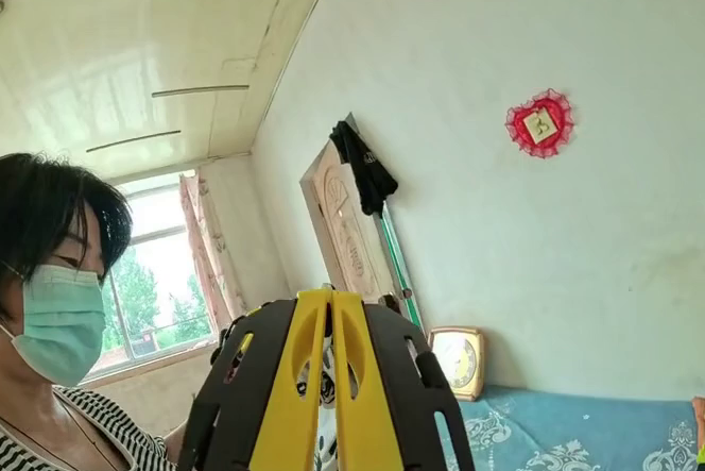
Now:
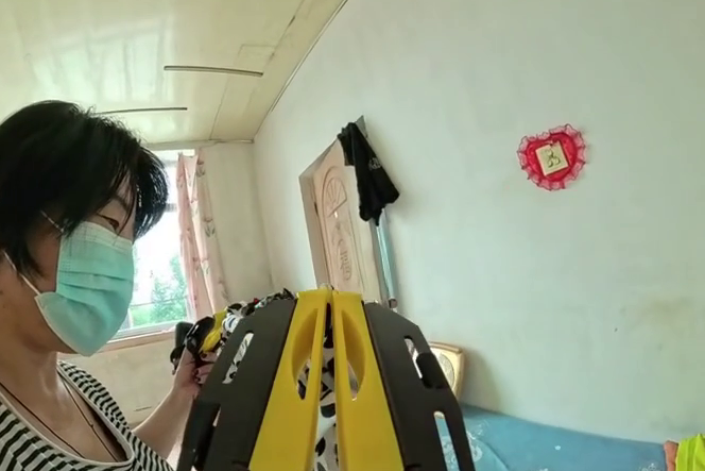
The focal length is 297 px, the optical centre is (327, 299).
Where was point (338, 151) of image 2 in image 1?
[333, 151]
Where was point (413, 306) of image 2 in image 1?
[427, 294]
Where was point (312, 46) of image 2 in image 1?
[292, 52]
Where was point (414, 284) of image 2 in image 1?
[425, 271]
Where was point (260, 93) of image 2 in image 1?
[249, 105]
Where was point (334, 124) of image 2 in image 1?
[326, 125]
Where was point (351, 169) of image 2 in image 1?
[348, 167]
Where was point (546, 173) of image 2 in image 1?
[537, 141]
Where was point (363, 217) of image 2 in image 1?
[366, 212]
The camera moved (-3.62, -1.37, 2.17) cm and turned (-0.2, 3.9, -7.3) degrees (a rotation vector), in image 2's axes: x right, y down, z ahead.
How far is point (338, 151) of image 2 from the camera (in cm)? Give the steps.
In image 1: (333, 151)
Lens distortion: too large to triangulate
Depth ≈ 202.7 cm
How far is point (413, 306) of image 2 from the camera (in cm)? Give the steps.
In image 1: (427, 294)
Lens distortion: small
With the camera's turn undone = (427, 294) rotated by (0.2, -3.9, 7.3) degrees = (405, 304)
Disparity in x = 405 - 413 = -8 px, too small to triangulate
Depth ≈ 173.6 cm
